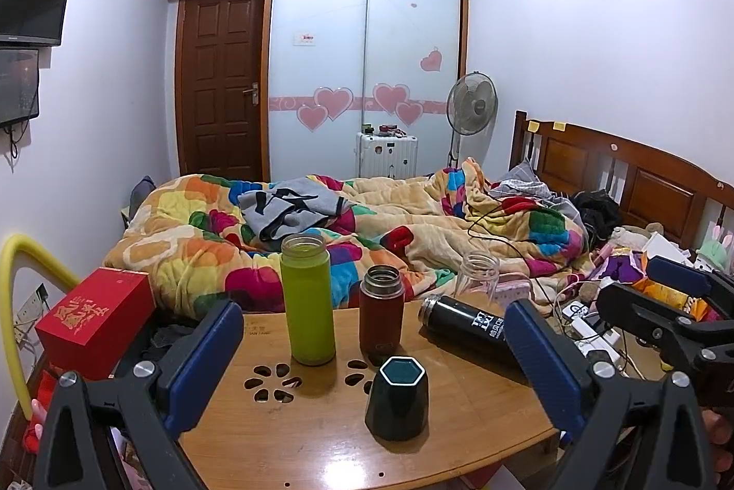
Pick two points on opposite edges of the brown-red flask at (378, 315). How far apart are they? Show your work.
Physical span ~ 5.9 cm
Endpoints: (359, 315), (402, 315)
Span in the image = 402 - 359 = 43 px
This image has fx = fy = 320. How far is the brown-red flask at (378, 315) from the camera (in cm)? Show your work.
Distance from the camera = focal length * physical span / span in the image = 320 * 5.9 / 43 = 43.9 cm
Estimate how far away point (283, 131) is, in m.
2.257
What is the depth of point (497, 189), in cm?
107.5
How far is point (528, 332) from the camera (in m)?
0.099
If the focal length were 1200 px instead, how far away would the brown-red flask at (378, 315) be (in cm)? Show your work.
Distance from the camera = focal length * physical span / span in the image = 1200 * 5.9 / 43 = 164.7 cm
